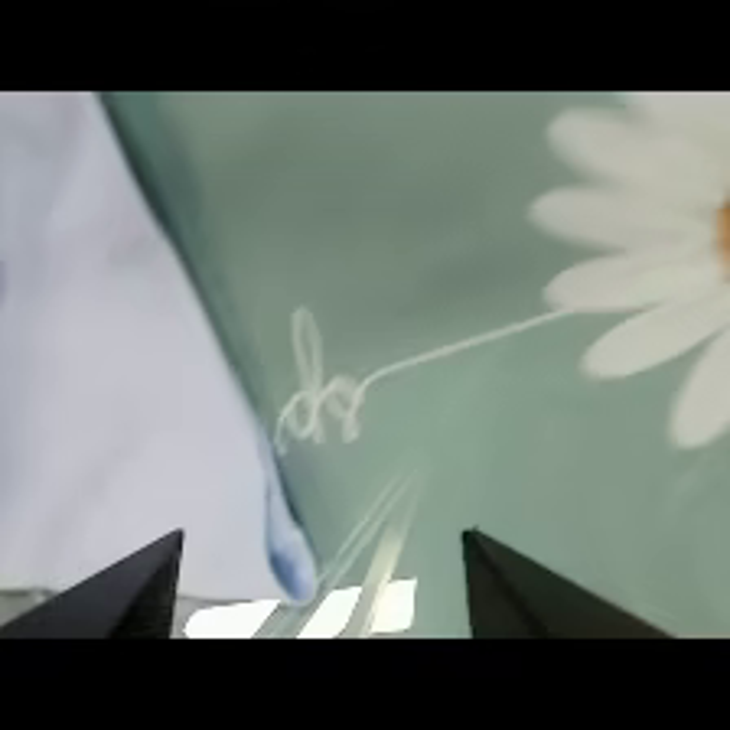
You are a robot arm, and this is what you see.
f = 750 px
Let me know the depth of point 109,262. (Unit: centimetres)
26.2 centimetres
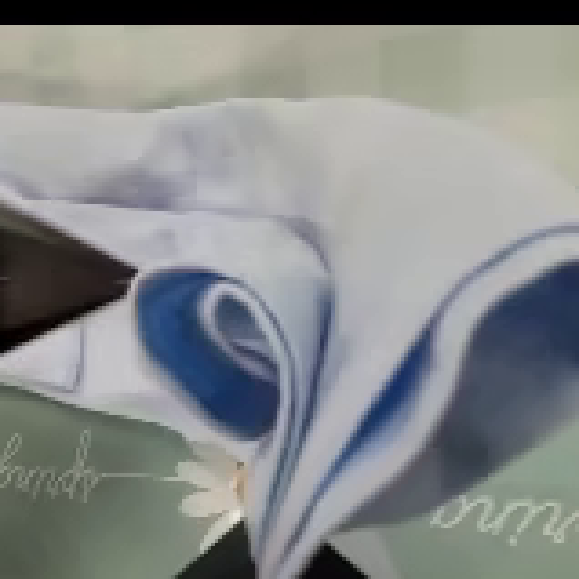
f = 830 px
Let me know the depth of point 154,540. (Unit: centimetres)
45.6 centimetres
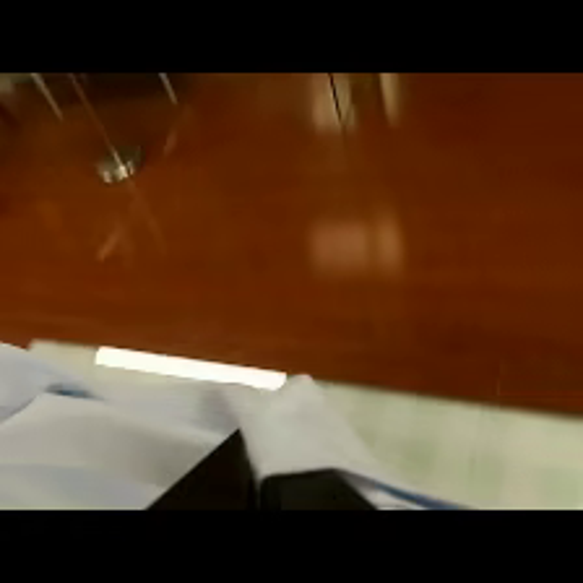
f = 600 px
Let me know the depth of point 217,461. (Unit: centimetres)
16.1 centimetres
